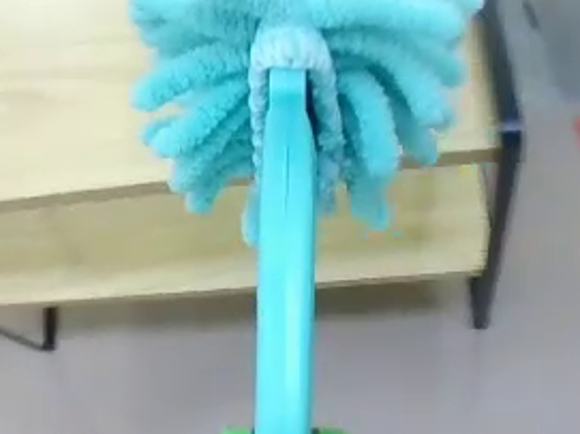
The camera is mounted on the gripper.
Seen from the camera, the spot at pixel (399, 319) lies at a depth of 26 inches.
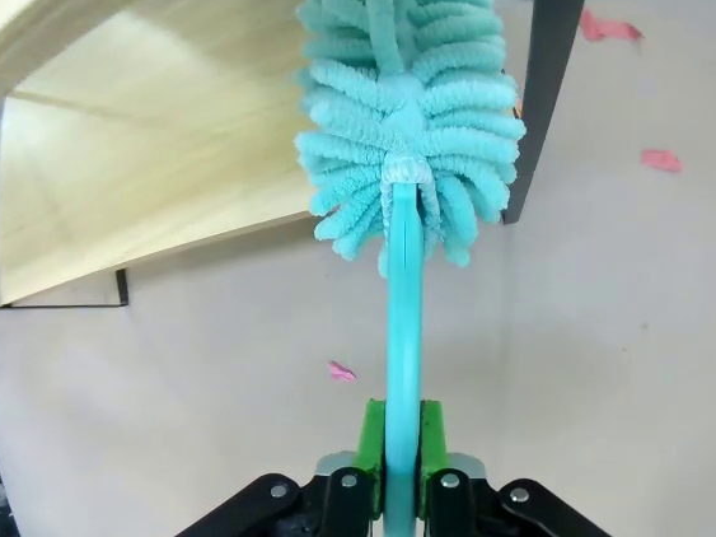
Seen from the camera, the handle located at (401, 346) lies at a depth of 5 inches.
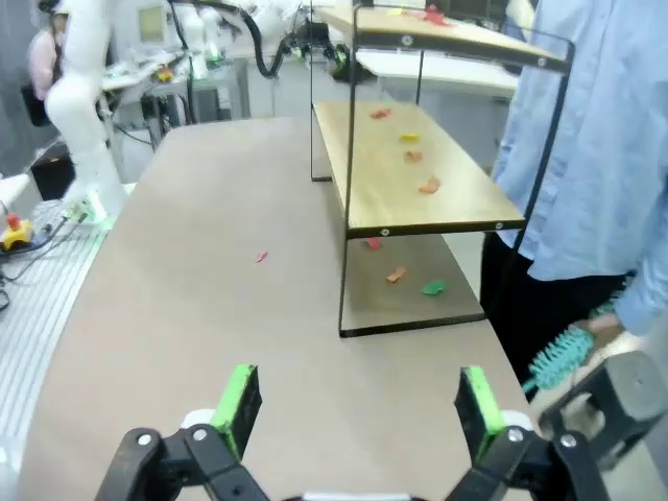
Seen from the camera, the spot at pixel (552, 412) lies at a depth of 45 inches.
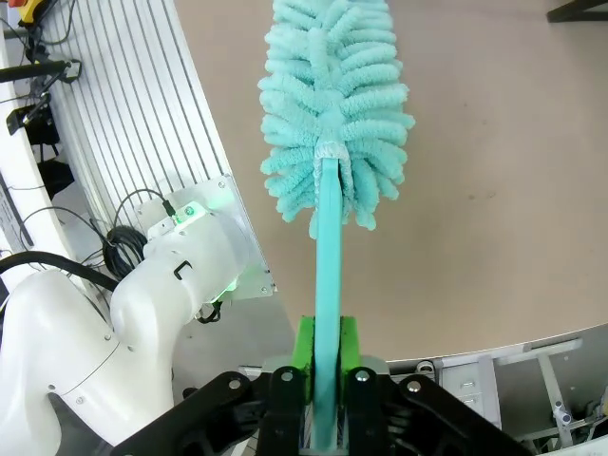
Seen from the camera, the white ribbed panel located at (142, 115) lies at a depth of 22 inches.
